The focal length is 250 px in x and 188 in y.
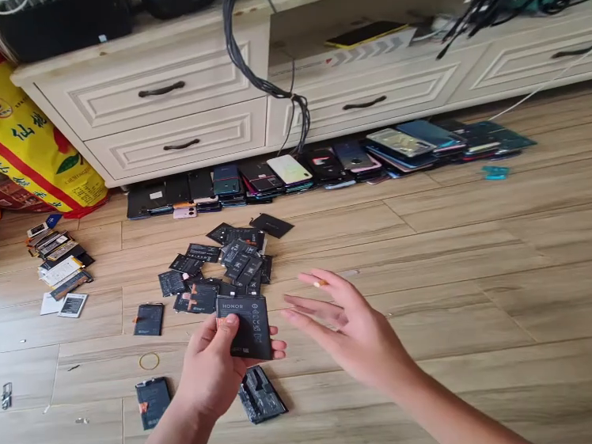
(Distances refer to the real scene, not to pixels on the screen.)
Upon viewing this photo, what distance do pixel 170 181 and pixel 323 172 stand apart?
0.462m

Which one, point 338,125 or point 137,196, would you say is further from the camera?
point 338,125

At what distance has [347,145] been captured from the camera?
2.967ft

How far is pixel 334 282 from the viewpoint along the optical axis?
33.1 cm

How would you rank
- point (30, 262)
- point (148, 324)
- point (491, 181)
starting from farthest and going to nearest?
point (491, 181) > point (30, 262) > point (148, 324)

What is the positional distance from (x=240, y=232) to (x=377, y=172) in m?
0.462

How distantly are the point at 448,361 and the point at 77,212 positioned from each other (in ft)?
3.468

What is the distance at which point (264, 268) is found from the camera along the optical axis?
0.613 metres

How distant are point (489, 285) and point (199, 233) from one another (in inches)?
25.14

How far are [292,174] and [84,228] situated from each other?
69.8 centimetres

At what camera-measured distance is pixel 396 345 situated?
29.0 cm

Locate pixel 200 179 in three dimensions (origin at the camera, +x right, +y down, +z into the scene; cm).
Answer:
(-28.6, -18.5, 75.3)

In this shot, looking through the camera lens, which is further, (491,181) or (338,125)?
(491,181)

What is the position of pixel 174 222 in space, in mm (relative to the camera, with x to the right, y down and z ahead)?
(-346, 0, 683)

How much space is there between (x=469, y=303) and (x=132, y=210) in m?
0.851

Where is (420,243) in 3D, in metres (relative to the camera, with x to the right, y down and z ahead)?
(0.266, 0.069, 0.752)

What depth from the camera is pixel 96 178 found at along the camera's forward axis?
624 mm

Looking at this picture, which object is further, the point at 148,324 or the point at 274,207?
the point at 274,207

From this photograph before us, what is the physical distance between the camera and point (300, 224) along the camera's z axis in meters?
0.741

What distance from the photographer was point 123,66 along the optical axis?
0.434 meters

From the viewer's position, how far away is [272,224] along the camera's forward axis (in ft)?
2.372

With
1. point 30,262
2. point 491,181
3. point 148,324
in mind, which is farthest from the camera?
point 491,181

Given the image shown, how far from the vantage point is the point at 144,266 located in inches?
22.27
